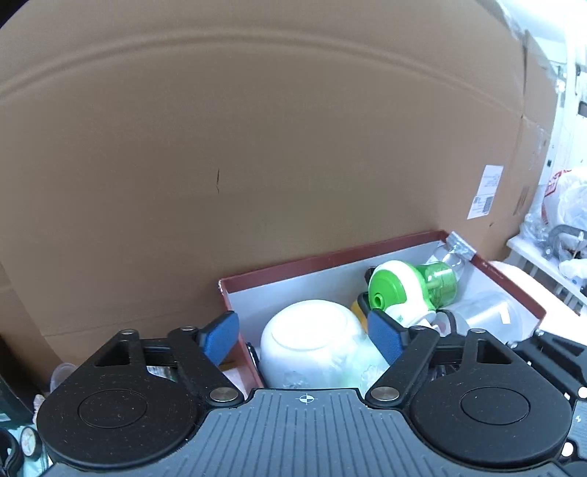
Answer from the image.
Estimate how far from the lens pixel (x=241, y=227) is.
20.5 centimeters

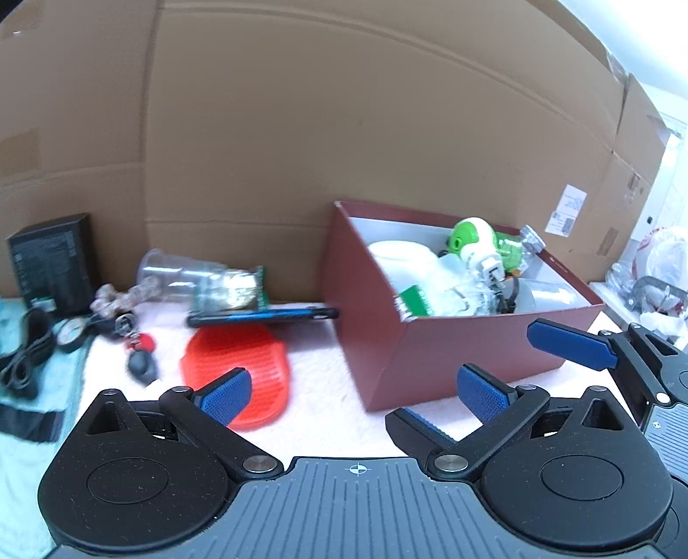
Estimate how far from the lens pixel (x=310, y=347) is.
30.1 centimeters

